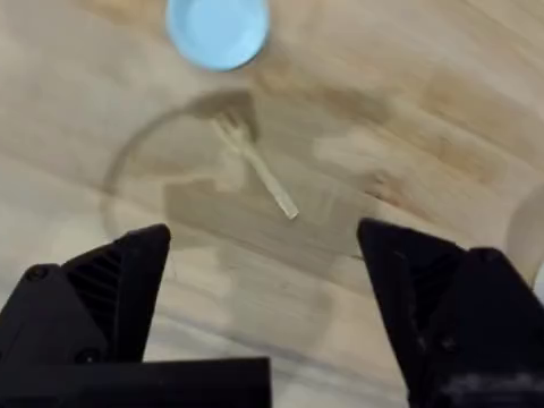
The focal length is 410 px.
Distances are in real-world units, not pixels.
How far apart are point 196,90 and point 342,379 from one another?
314 mm

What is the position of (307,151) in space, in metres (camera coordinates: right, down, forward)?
(0.032, -0.047, 0.370)

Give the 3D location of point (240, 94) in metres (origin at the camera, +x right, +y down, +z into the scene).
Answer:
(-0.027, -0.093, 0.350)

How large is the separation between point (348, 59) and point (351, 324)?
0.251 metres

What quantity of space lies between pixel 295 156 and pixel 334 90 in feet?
0.222

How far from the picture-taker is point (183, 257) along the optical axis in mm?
369

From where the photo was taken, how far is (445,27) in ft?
1.217

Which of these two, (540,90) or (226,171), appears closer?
(226,171)

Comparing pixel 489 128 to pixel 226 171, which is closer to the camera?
pixel 226 171

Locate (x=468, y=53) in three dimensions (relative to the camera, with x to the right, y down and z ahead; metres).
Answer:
(0.178, -0.137, 0.379)

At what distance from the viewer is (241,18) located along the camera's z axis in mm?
333

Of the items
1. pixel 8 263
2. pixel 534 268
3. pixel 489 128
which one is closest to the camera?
pixel 8 263

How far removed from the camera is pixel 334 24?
0.353 m

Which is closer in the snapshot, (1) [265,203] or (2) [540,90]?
(1) [265,203]

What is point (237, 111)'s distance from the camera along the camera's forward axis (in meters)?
0.352

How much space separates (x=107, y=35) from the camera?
32.3 cm

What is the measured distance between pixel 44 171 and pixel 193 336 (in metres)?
0.194

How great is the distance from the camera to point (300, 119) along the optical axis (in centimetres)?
36.3

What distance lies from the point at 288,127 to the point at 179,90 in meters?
0.098

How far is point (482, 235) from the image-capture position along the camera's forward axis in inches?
16.50

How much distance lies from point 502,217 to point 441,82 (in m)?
0.151

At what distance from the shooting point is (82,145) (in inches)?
13.22

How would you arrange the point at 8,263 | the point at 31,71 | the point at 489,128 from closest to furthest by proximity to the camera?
the point at 31,71 < the point at 8,263 < the point at 489,128
